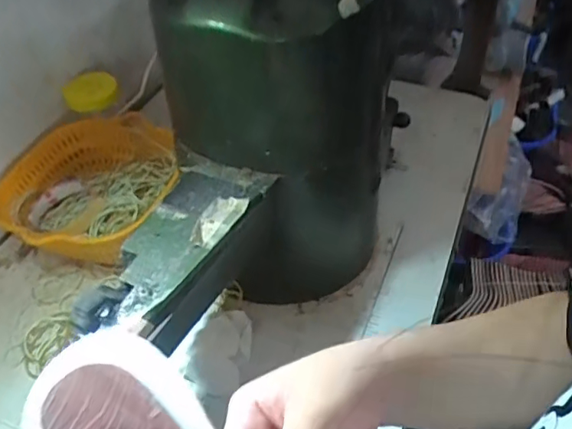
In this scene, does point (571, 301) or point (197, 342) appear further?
point (197, 342)

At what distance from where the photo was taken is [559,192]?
1386 mm

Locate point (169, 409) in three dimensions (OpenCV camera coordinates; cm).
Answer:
(-5.8, 9.7, 26.3)

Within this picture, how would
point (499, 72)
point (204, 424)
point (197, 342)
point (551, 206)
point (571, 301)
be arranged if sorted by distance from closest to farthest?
1. point (204, 424)
2. point (571, 301)
3. point (197, 342)
4. point (499, 72)
5. point (551, 206)

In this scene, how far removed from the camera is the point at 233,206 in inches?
16.84

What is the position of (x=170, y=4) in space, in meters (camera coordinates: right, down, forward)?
(-0.090, -0.162, 0.410)

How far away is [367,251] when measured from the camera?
678 millimetres

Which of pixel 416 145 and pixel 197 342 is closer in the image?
pixel 197 342

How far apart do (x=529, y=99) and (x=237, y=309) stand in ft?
3.779

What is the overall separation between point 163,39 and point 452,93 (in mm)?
487

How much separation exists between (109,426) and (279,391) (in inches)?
3.76

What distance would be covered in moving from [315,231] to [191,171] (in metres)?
0.242

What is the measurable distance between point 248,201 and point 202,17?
14.4 cm

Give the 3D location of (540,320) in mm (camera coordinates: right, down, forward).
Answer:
(180, 75, 374)

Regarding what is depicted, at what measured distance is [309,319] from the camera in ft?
1.843

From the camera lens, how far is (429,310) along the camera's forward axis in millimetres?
567

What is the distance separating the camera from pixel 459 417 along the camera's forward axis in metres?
0.362

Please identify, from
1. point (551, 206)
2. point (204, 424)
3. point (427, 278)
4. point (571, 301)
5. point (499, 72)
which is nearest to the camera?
point (204, 424)

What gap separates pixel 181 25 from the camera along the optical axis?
40.7cm

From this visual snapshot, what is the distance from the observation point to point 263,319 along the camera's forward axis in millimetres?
558

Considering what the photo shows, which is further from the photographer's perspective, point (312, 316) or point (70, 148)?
point (70, 148)

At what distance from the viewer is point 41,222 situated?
599 mm

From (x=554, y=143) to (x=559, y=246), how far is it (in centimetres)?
33.7
